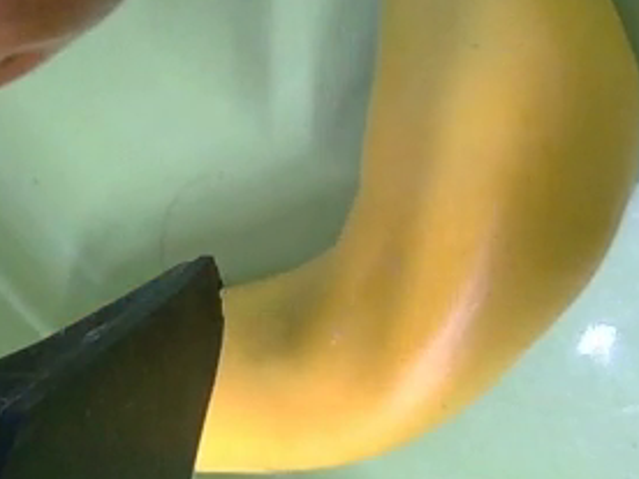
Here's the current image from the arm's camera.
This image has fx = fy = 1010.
Measured from the camera, the farther of pixel (x=65, y=258) and pixel (x=228, y=177) is pixel (x=65, y=258).
From where the picture was taken, pixel (x=434, y=311) is about 0.122 m away.
The Euclidean distance from pixel (x=228, y=177) to pixel (x=72, y=31) measures 0.054 m.
Between pixel (x=614, y=424) and pixel (x=72, y=31), the lens is nearest to pixel (x=72, y=31).
As the crow flies, pixel (x=65, y=258) to pixel (x=584, y=306) is 0.118 m.
The picture puts pixel (x=584, y=306) at a depth of 0.158 m.
As the crow flies, pixel (x=614, y=424) to pixel (x=434, y=311) is 0.067 m.
